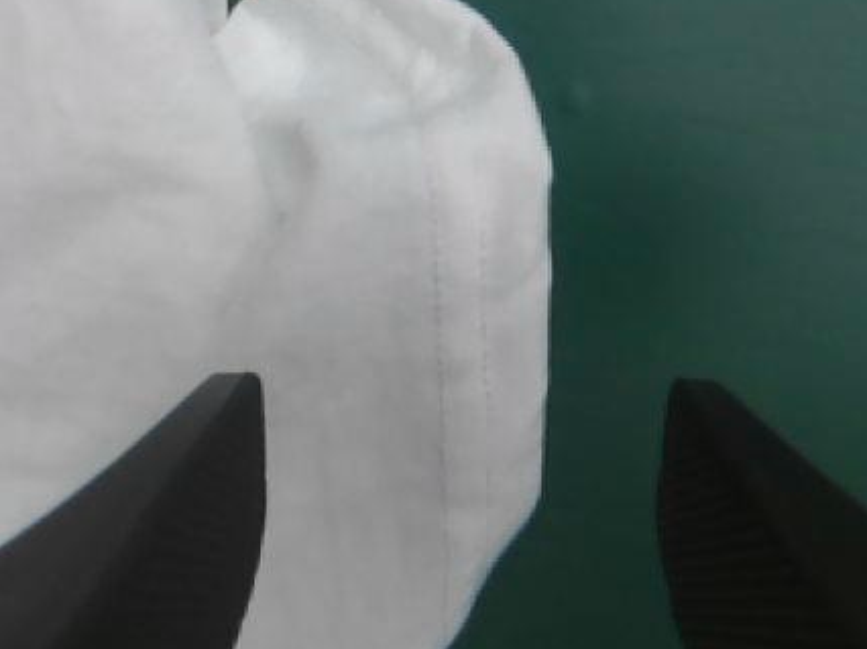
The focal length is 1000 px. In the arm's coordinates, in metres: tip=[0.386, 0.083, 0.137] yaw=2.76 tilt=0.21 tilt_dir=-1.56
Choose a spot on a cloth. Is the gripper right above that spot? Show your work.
Cloth: pixel (94, 190)
Spot straight below the gripper: (477, 353)
Gap right in the image ≈ -0.062 m
Gap up in the image ≈ 0.023 m
Image right, in the arm's axes = (cos(yaw), sin(yaw)) = (cos(2.76), sin(2.76)) = (-0.928, 0.372)
Image up, in the arm's axes = (-sin(yaw), cos(yaw)) = (-0.372, -0.928)
Move = gap right * image right + gap up * image up = -0.062 * (-0.928, 0.372) + 0.023 * (-0.372, -0.928) = (0.049, -0.044) m
Goal = tip + move = (0.386, 0.083) + (0.049, -0.044) = (0.435, 0.039) m
Length of the move = sqrt(0.049^2 + (-0.044)^2) = 0.066 m
Lined up (within 0.02 m)? 0.066 >= 0.02, so no
